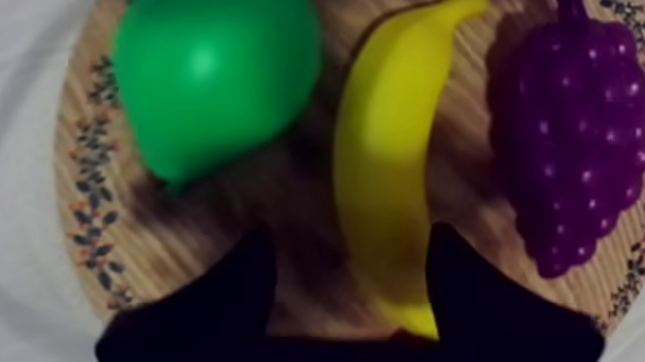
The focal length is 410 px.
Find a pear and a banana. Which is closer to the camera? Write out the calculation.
Pear: pixel (212, 65), depth ≈ 9.6 cm
Banana: pixel (387, 166), depth ≈ 13.1 cm
Compare the depths: 9.6 < 13.1
Answer: pear
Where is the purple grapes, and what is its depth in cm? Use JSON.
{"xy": [580, 123], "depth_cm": 12.5}
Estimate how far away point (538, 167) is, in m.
0.138
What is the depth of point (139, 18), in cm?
9.3
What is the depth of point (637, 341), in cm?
22.0
